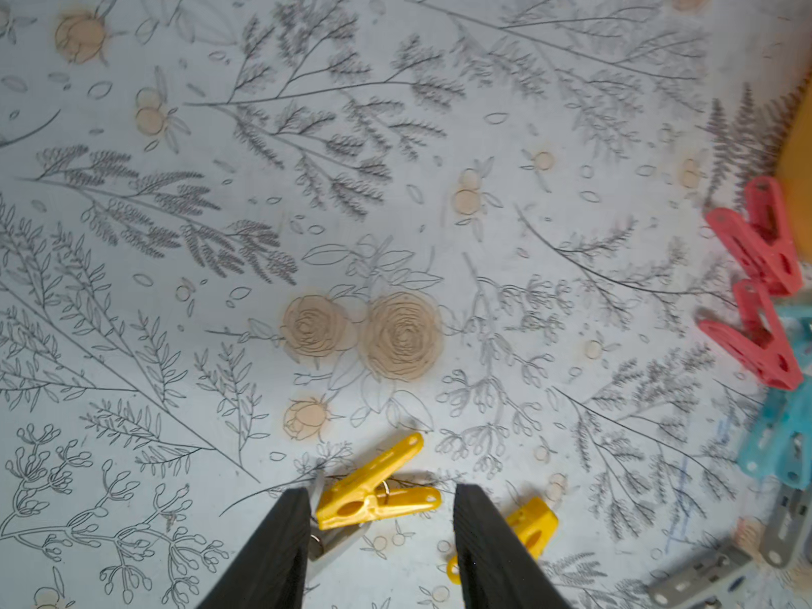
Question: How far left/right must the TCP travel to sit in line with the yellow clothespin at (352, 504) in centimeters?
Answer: 1.0 to the left

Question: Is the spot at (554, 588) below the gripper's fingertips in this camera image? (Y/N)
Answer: Y

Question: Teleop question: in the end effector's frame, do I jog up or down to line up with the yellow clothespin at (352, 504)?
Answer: down

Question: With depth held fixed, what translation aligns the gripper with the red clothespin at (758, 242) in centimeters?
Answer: 18.1 to the right, 4.0 up

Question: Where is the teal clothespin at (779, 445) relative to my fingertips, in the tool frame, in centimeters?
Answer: 20.1 to the right, 4.7 down, 5.9 forward

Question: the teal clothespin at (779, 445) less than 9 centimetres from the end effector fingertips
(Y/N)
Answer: N

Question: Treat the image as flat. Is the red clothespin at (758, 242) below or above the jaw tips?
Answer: above

